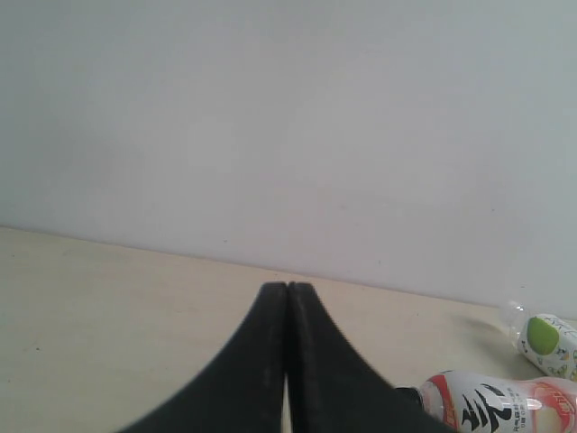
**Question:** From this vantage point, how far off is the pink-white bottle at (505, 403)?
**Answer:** 39.9 centimeters

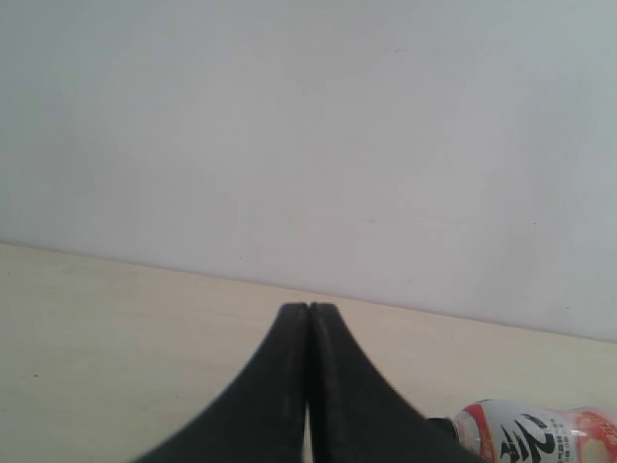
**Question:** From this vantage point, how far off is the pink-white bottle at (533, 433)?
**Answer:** 40.7 centimeters

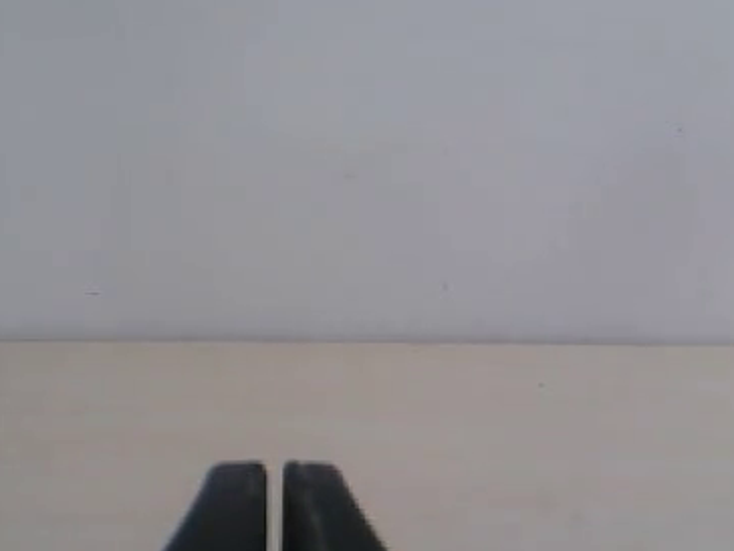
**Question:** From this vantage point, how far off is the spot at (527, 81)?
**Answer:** 67.0 centimeters

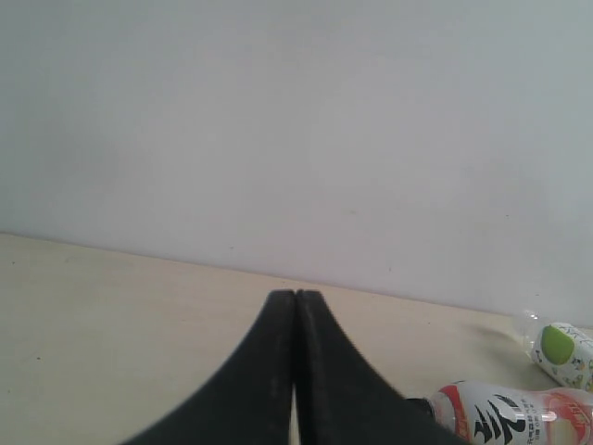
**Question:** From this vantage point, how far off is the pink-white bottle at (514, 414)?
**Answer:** 39.7 centimeters

